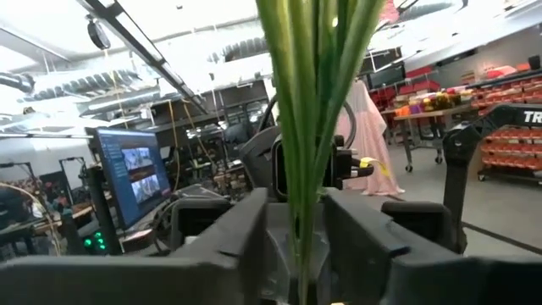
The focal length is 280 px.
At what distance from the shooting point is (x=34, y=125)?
440.3 cm

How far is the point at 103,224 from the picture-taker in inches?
45.53

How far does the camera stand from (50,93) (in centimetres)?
395.6

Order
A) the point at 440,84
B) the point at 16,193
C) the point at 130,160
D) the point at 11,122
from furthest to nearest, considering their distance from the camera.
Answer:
the point at 440,84 → the point at 11,122 → the point at 16,193 → the point at 130,160

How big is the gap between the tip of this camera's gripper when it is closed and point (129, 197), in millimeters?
1243

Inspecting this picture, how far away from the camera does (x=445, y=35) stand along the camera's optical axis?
15.991 feet

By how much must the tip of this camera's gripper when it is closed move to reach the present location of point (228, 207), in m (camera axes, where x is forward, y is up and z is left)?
(0.086, -0.018, 0.042)

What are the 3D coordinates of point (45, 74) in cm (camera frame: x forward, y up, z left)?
(381.3, 114.0, 320.4)

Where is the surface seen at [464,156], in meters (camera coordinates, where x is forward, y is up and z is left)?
(0.543, -0.002, -0.382)

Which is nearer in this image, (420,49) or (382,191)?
(382,191)

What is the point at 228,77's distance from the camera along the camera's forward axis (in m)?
4.840

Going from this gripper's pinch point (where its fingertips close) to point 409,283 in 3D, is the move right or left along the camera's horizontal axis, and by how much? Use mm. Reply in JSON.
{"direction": "right", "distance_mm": 17}

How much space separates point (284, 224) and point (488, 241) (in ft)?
9.195

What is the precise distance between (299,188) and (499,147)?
4116 mm

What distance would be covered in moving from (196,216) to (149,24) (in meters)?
3.830

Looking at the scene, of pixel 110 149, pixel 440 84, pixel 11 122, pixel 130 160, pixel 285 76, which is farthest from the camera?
pixel 440 84

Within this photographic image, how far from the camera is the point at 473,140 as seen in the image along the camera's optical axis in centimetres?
52.2

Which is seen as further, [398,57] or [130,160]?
[398,57]

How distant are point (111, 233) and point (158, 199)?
0.335 m

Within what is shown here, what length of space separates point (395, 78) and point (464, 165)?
5.110m

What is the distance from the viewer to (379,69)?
16.671 feet

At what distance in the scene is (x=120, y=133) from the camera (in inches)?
48.73

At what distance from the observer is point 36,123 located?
4423 millimetres

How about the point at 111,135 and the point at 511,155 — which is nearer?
the point at 111,135

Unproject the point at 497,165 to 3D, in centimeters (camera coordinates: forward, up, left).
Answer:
(325.9, -12.5, -269.3)

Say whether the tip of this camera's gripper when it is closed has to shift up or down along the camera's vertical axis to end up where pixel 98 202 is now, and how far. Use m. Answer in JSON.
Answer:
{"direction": "down", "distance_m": 0.179}

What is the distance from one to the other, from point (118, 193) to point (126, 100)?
4.131m
